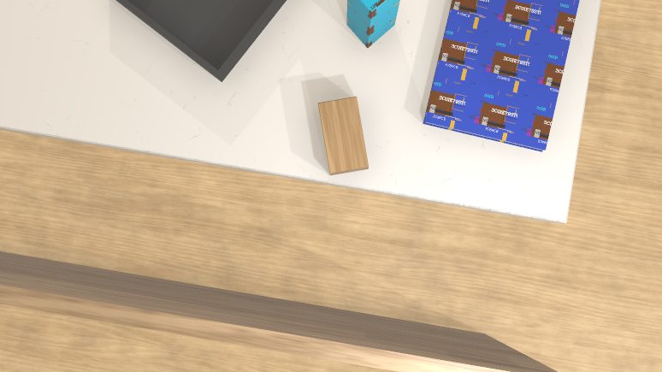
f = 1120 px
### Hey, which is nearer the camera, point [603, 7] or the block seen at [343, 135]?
the block seen at [343, 135]

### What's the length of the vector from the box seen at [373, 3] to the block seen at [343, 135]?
0.20 m

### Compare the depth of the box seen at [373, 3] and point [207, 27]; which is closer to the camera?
the box seen at [373, 3]

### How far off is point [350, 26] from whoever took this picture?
1.36 m

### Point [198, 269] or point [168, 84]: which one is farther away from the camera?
point [198, 269]

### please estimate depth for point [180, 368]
2.00 m

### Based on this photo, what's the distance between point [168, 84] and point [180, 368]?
0.77 m

